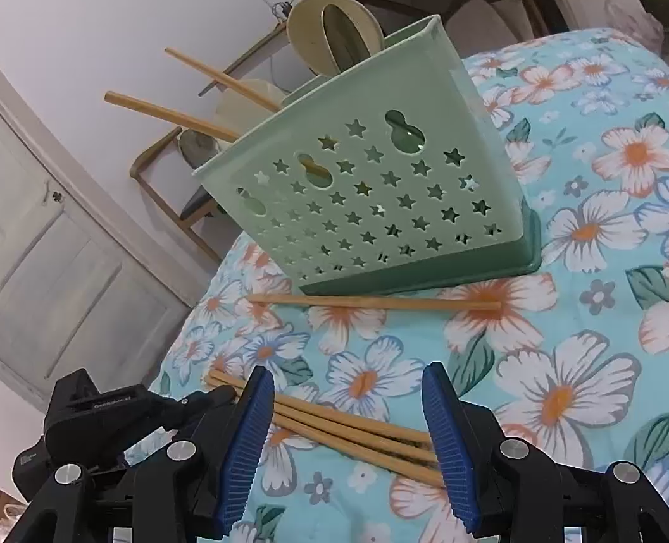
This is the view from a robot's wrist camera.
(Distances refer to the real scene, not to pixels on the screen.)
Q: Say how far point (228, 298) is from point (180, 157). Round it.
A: 148 cm
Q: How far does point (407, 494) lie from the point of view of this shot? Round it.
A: 15 cm
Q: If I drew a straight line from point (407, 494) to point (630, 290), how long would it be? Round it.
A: 14 cm
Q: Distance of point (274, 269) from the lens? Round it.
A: 36 cm
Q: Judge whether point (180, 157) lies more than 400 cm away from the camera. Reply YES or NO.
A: NO
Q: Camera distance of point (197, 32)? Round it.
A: 171 cm
